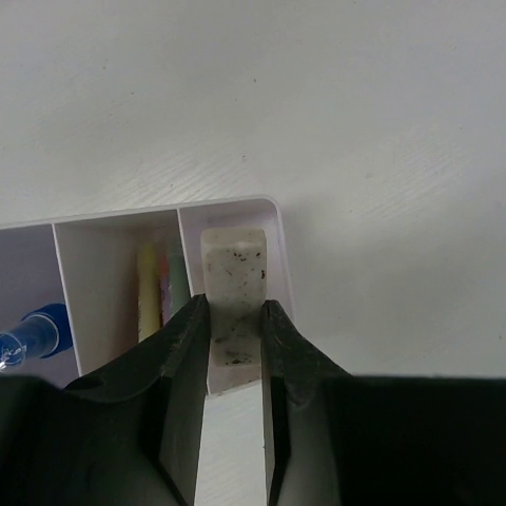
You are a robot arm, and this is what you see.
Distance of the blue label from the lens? 16.7 cm
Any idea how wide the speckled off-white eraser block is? 2.0 cm
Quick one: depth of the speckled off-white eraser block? 13.7 cm
